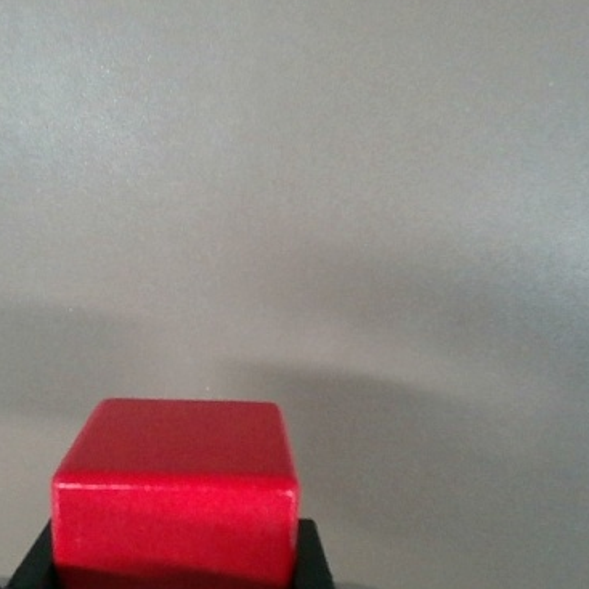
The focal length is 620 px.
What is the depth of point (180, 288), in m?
0.267
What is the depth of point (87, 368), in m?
0.279
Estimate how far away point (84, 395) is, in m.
0.282
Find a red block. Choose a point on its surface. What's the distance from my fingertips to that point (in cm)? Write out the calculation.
Where the fingertips would meet: pixel (180, 576), depth ≈ 16.4 cm
Red block: pixel (177, 493), depth ≈ 12.4 cm
Forward = object depth - fingertip depth = 12.4 - 16.4 = -4.0 cm
Right of the fingertips ≈ 0.2 cm
Down from the fingertips ≈ -3.2 cm
Straight-line distance = sqrt(forward^2 + right^2 + down^2) = sqrt((-4.0)^2 + 0.2^2 + (-3.2)^2) = 5.1 cm
